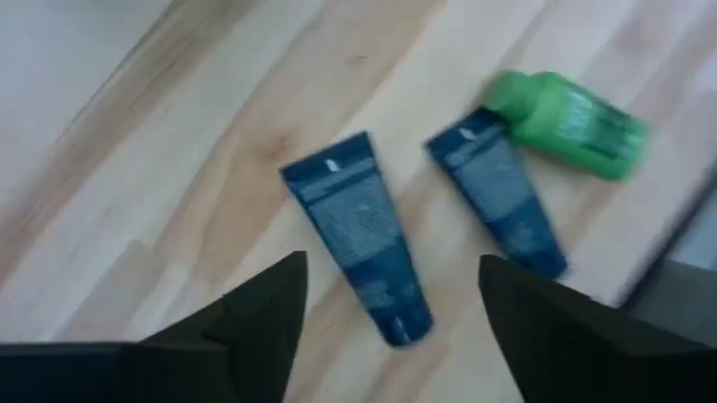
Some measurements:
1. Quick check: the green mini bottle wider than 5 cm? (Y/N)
N.
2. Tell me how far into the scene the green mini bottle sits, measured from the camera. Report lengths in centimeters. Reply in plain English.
The scene depth at the green mini bottle is 18.3 cm.
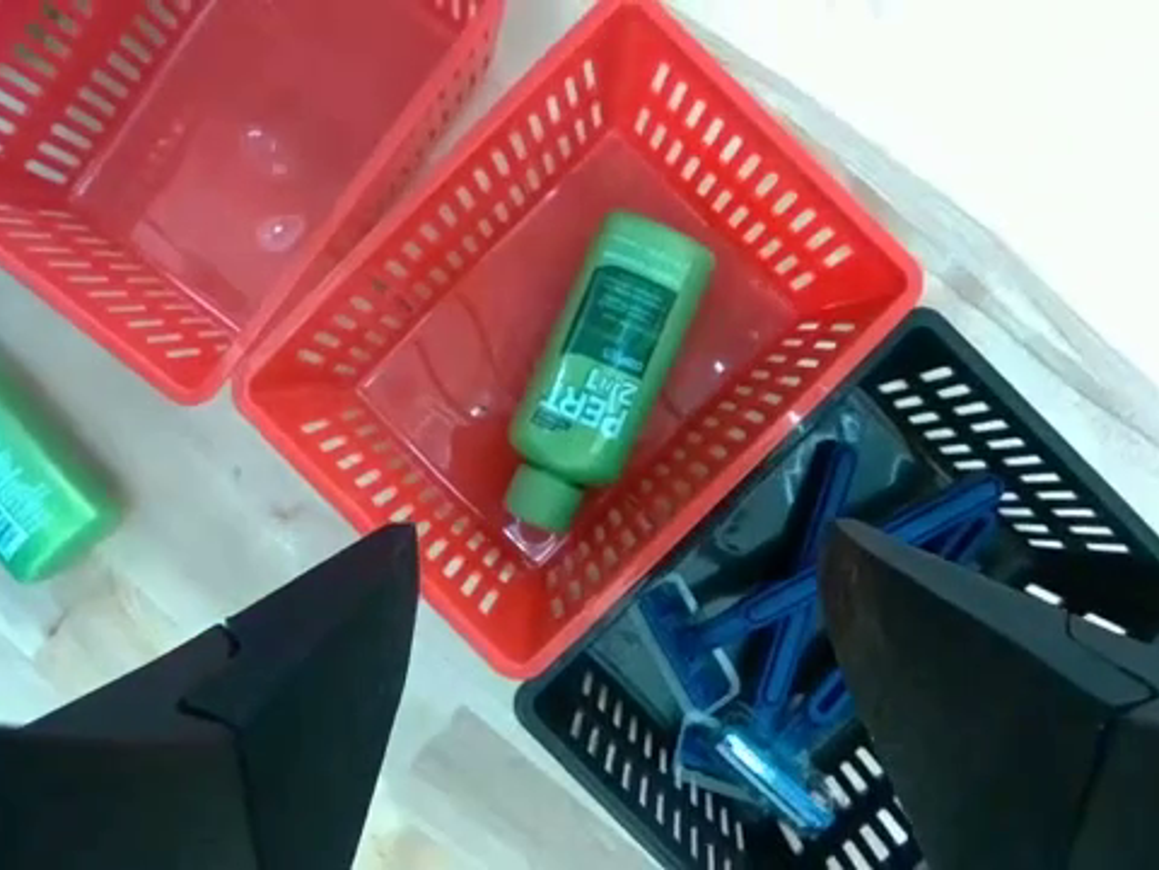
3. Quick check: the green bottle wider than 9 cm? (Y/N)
N.
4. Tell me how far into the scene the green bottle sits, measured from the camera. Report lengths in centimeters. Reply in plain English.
The scene depth at the green bottle is 23.3 cm.
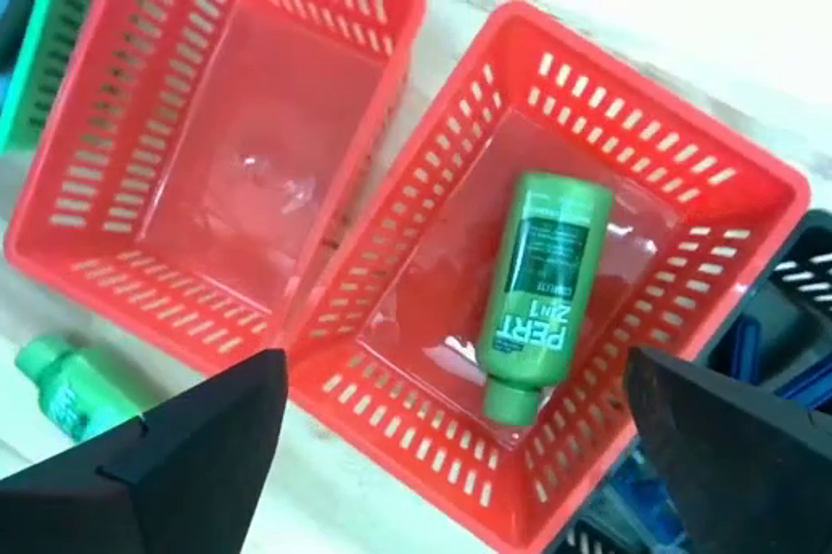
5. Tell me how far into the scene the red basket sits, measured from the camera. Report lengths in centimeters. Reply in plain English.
The scene depth at the red basket is 17.3 cm.
